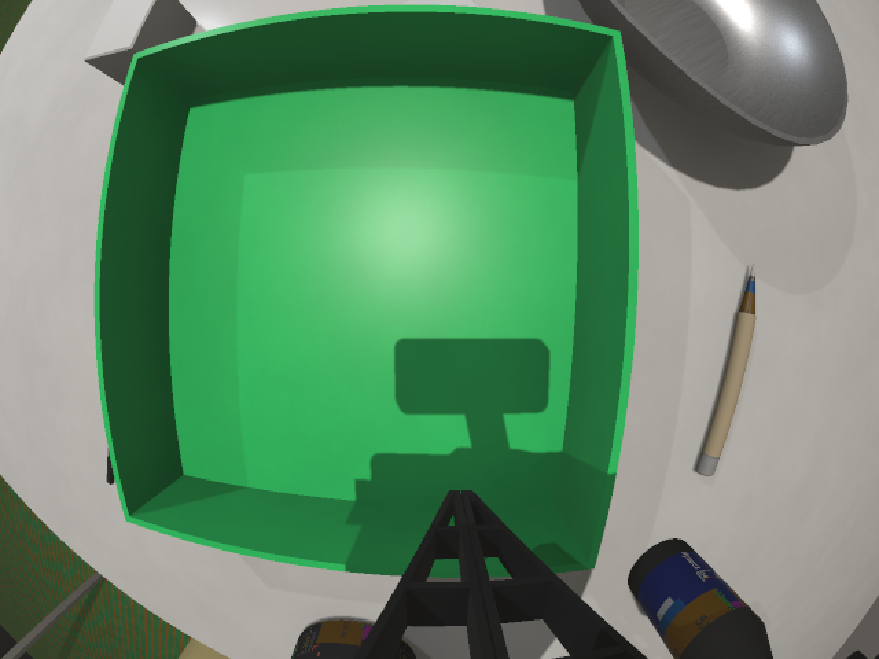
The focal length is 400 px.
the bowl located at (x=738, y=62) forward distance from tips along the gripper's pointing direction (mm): 64
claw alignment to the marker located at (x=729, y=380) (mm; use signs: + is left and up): (-144, +13)
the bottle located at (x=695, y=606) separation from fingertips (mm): 144
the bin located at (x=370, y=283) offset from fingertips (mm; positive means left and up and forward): (+32, +58, +70)
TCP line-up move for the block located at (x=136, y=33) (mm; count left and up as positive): (+149, +185)
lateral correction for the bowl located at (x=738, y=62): right
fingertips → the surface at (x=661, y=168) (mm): 173
